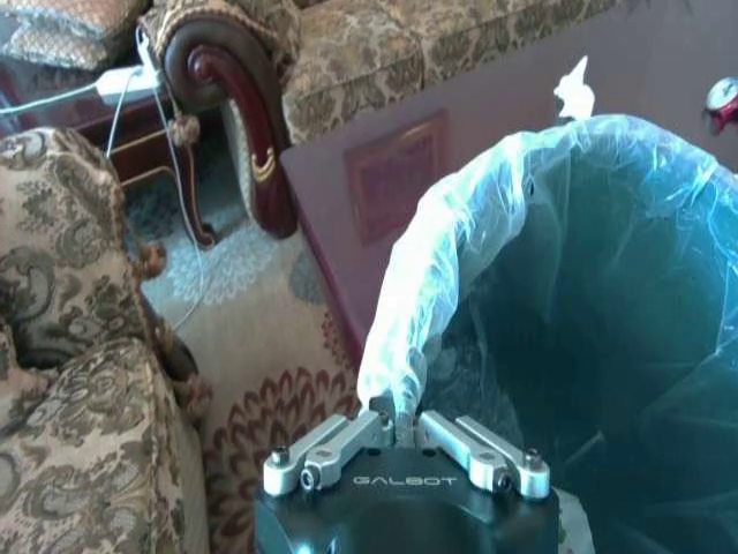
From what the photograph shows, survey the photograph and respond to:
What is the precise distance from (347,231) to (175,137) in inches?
31.58

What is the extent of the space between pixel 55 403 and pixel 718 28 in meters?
1.638

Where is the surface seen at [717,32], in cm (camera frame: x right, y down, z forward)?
(90.1, -48.4, 98.3)

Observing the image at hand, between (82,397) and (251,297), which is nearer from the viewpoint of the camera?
(82,397)

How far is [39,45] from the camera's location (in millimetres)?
1312

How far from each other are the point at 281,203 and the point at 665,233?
4.205 ft

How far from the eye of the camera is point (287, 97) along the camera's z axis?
1.252 m

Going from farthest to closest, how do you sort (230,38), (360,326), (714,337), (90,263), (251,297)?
(251,297)
(230,38)
(90,263)
(360,326)
(714,337)

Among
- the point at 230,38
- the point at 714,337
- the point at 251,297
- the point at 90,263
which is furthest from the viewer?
the point at 251,297

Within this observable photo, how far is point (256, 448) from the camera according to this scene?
1.055m

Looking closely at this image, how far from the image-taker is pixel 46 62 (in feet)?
4.414

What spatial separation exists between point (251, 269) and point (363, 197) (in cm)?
80.2

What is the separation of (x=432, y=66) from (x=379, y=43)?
0.673 feet

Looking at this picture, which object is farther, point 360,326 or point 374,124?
point 374,124

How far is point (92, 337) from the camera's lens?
2.385 ft

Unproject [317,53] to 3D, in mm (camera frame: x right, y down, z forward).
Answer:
(-201, -591, 1307)

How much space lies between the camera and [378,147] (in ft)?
2.914

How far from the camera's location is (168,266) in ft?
4.877

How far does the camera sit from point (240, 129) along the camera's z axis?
4.168 ft

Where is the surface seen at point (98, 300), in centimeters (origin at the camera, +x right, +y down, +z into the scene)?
(-54.2, 3.2, 72.6)

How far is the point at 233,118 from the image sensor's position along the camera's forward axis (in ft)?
4.131

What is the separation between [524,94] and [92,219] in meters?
0.976
